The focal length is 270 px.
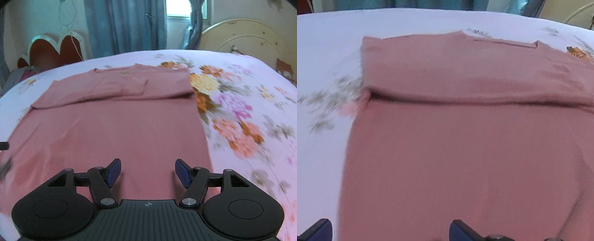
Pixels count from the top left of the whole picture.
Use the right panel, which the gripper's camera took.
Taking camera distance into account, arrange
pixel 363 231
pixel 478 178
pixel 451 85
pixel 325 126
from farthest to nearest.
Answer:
pixel 451 85
pixel 325 126
pixel 478 178
pixel 363 231

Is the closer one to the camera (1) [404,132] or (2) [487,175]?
(2) [487,175]

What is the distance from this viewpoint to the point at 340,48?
0.433m

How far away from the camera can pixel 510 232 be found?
0.613ft

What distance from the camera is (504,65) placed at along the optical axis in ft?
1.418

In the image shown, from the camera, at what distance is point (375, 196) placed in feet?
0.643

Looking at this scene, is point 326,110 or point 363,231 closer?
point 363,231

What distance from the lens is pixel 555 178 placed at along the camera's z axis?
9.40 inches

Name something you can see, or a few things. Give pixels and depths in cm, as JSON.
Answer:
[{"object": "pink garment", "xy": [469, 169], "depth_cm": 23.4}]

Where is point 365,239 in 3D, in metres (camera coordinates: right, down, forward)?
(-0.055, 0.083, 0.165)

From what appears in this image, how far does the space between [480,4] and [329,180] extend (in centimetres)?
144.2

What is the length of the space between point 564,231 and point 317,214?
202 mm

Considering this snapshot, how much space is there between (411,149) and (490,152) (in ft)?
0.255

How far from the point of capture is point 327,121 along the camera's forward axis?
268 mm

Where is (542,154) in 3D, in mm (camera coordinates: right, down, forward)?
(104, 32, 266)

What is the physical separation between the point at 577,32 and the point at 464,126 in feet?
2.168

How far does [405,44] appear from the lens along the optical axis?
453 mm

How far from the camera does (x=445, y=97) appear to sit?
1.057 ft
